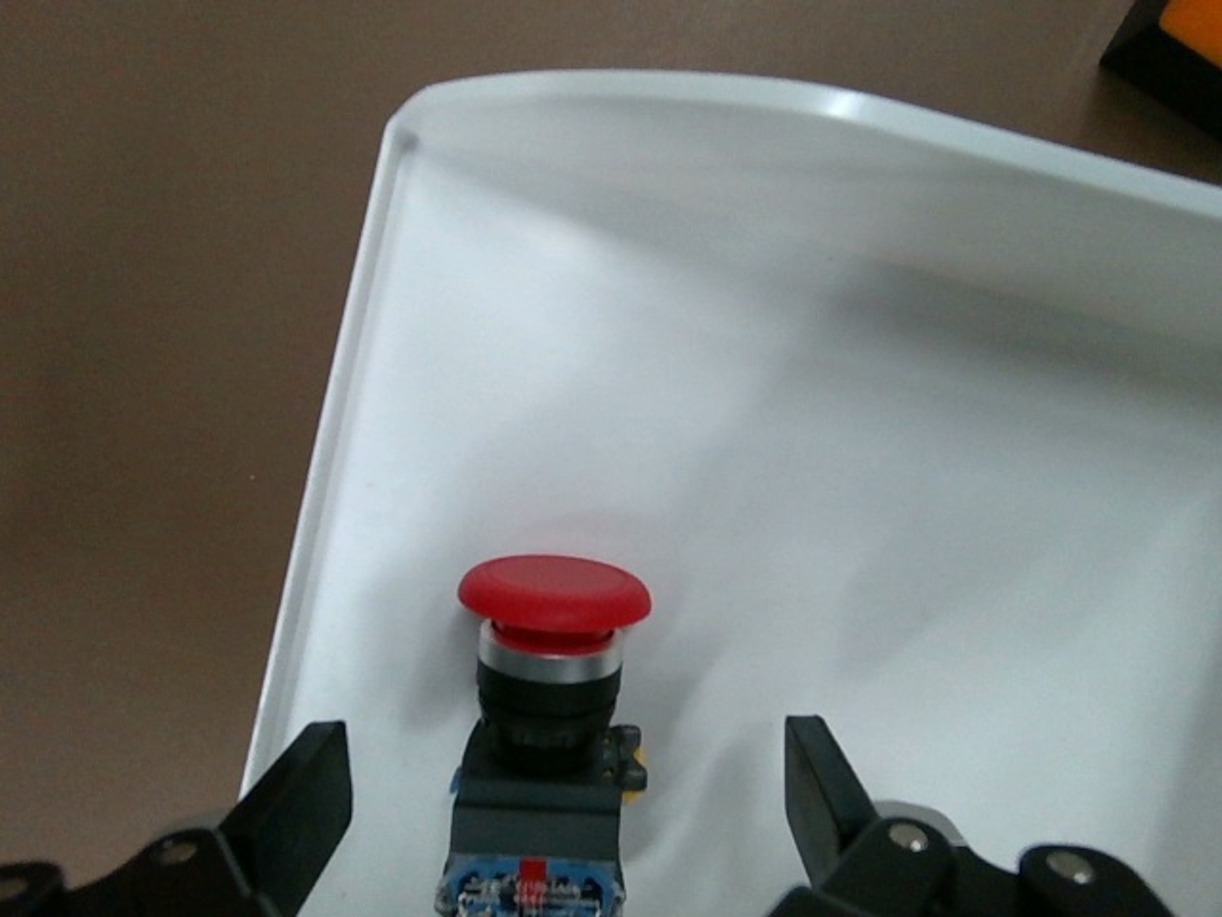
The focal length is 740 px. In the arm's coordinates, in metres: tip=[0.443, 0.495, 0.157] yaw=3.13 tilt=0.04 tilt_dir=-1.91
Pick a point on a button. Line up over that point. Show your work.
Button: pixel (548, 726)
Going straight down, the gripper lands at: (566, 730)
Offset right in the picture ≈ -0.002 m
Offset up in the picture ≈ 0.010 m
Picture right, in the arm's axes = (cos(yaw), sin(yaw)) = (cos(3.13), sin(3.13)) = (-1.000, 0.012)
Picture up, in the arm's axes = (-sin(yaw), cos(yaw)) = (-0.012, -1.000)
Move = offset right × picture right + offset up × picture up = -0.002 × (-1.000, 0.012) + 0.010 × (-0.012, -1.000) = (0.002, -0.010) m
New position = tip + move = (0.443, 0.495) + (0.002, -0.010) = (0.445, 0.485) m
Distance to move = √(0.002² + (-0.010)²) = 0.010 m
Lined up already (within 0.02 m)? 0.010 < 0.02, so yes
